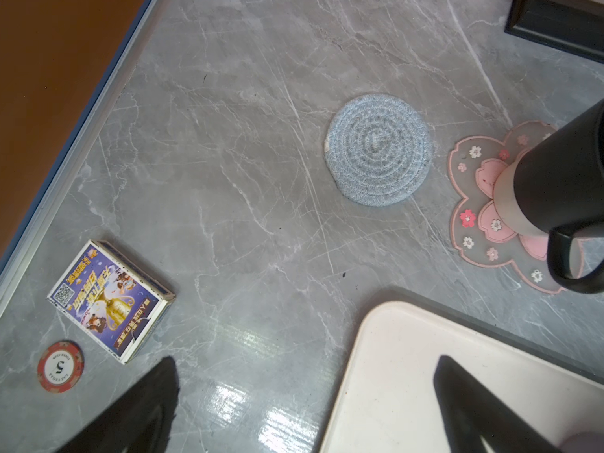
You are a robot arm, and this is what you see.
The small card box near column 110, row 298 sits 23 centimetres from the camera.
The direct distance between the red poker chip near column 60, row 367 and the small card box near column 110, row 298 works out to 8 centimetres.
The red poker chip near column 60, row 367 lies at roughly 24 centimetres from the camera.
The point at column 87, row 149 lies at a distance from the point at column 11, row 330 of about 17 centimetres.
From the lens, the point at column 225, row 13 is about 29 centimetres away.
The camera is separated from the point at column 275, row 131 by 27 centimetres.
Of the point at column 592, row 204 and the point at column 11, row 330, the one with the larger depth is the point at column 11, row 330.
